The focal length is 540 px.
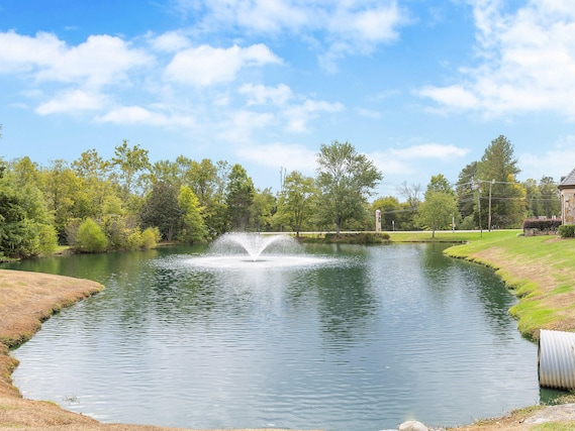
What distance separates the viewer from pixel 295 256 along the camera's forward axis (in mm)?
62434

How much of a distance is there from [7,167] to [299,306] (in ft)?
199

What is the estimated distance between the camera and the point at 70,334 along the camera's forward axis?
22.5 m

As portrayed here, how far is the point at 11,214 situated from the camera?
54.9 m

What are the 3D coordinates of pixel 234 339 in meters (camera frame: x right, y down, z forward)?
(-2.04, 4.83, 21.10)

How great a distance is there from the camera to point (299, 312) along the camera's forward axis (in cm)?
2679

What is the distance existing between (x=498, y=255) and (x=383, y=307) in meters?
27.3

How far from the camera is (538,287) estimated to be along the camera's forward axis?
30450 mm

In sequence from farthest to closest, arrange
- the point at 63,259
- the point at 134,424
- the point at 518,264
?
the point at 63,259
the point at 518,264
the point at 134,424

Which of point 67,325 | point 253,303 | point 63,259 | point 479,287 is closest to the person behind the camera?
point 67,325

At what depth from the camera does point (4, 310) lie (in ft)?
82.3

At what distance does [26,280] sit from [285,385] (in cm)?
2324

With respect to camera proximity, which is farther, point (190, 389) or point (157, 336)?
point (157, 336)

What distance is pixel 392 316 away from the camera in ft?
84.2

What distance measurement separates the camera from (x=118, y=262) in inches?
2288

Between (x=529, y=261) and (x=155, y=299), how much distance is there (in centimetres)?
2813

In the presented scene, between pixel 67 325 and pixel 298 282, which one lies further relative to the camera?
pixel 298 282

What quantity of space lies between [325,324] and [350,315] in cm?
241

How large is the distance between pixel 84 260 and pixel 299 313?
42143mm

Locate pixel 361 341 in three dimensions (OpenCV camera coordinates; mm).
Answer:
(2814, 4819, 20706)

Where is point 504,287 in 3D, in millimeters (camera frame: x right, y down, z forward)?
(13911, 4596, 34716)

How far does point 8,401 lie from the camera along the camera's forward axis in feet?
40.5

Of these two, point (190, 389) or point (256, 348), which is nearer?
point (190, 389)
